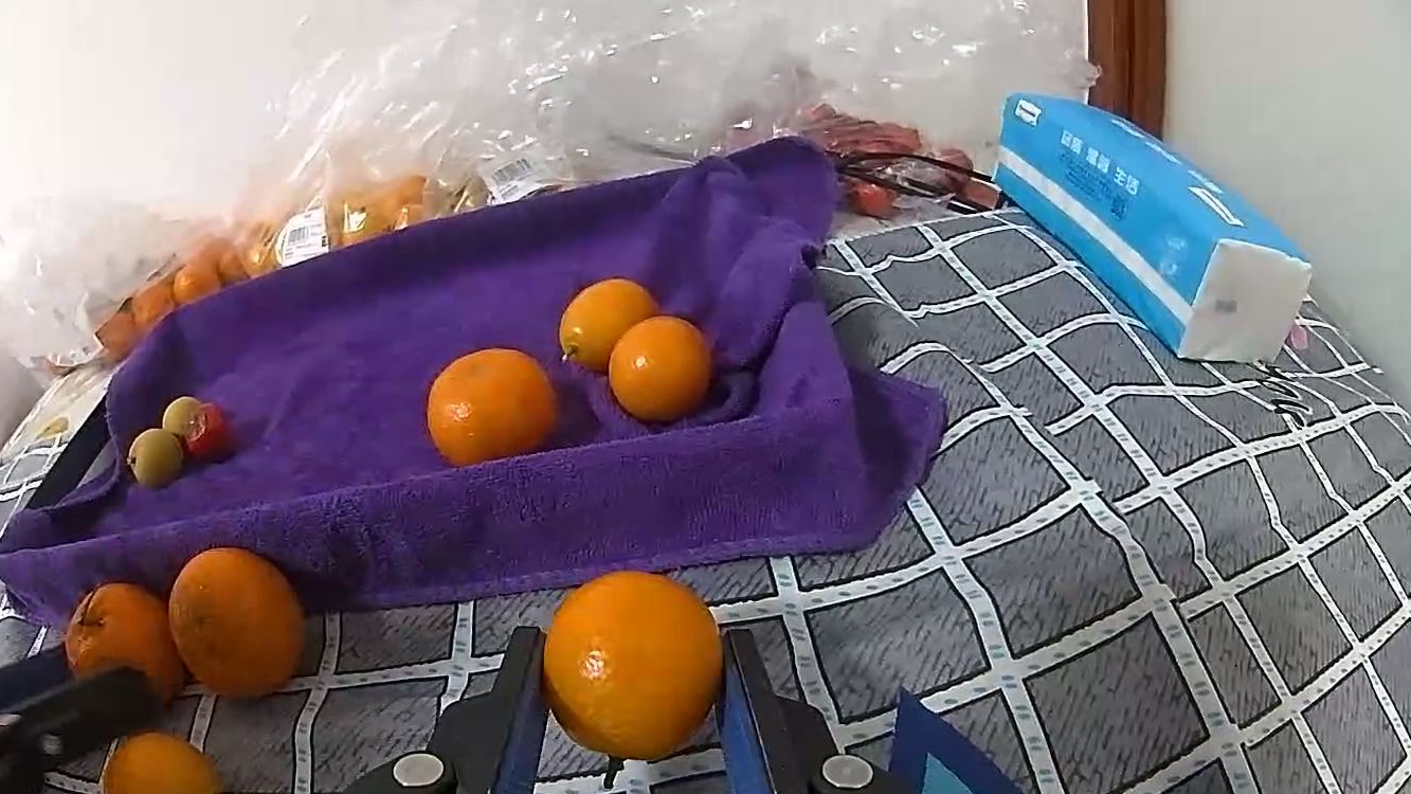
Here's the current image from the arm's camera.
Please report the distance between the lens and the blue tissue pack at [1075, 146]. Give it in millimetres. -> about 210 millimetres
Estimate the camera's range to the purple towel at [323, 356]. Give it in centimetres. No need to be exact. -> about 29 centimetres
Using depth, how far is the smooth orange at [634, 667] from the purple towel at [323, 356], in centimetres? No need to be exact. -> about 26 centimetres
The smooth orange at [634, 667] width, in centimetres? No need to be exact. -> about 3 centimetres
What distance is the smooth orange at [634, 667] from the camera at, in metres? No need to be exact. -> about 0.10 metres
